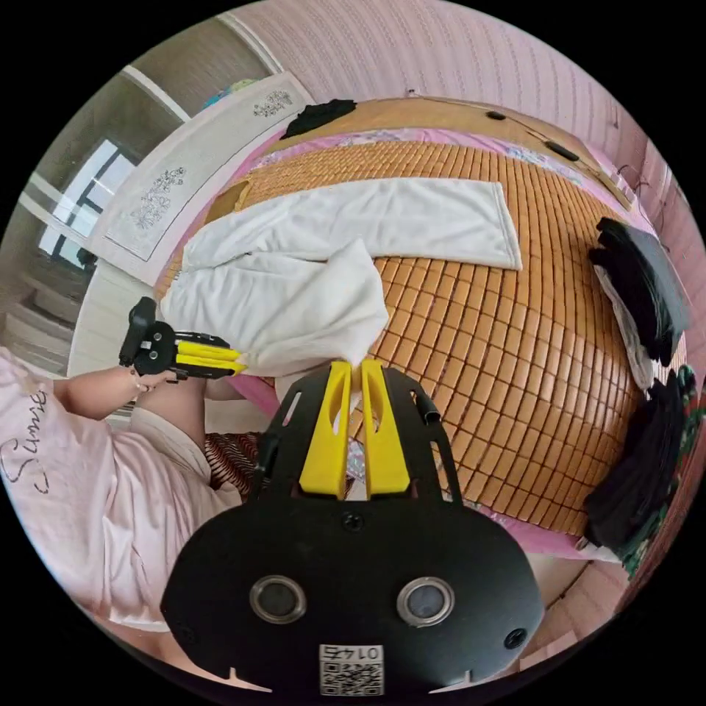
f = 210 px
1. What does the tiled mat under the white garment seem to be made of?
Bamboo or wood
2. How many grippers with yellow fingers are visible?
There are two grippers with yellow fingers.
3. Which one is closer to the lens, pixel x=247, y=231 or the bamboo mat near x=501, y=353, in this image? Answer in a sentence.
Pixel x=247, y=231 and the bamboo mat near x=501, y=353 differ in depth, and the closer of them is the bamboo mat near x=501, y=353.
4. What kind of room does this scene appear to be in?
A bedroom
5. What distance is pixel x=399, y=443 from the camera at in millimetres? Answer in a sentence.
The photo places pixel x=399, y=443 at a depth of 71 mm.
